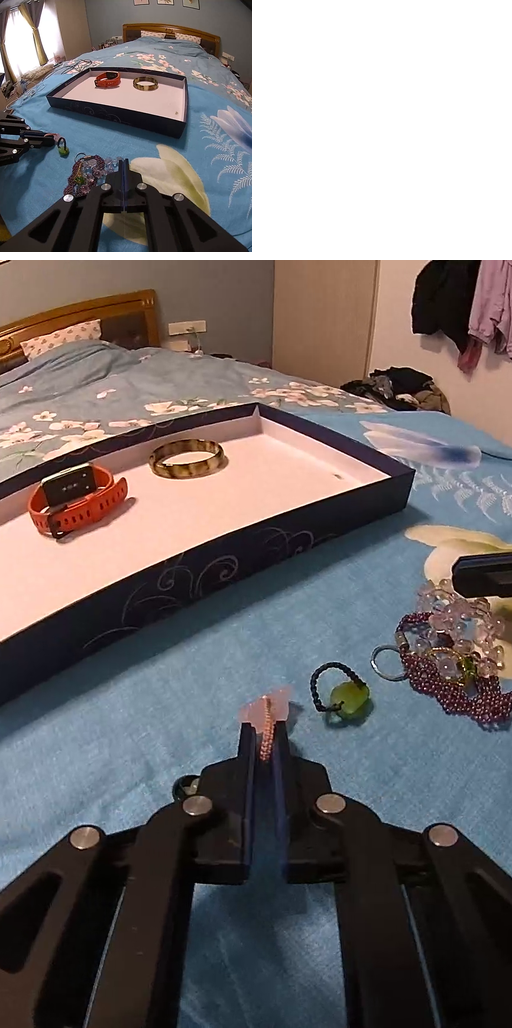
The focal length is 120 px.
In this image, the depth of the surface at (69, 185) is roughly 5 inches.
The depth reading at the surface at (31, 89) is 15 inches.
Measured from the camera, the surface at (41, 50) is 62 inches away.
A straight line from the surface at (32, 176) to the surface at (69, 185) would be 3 inches long.
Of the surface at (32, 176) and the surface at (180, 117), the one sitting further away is the surface at (180, 117).
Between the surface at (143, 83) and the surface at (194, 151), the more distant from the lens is the surface at (143, 83).
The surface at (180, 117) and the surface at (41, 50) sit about 108 inches from each other.
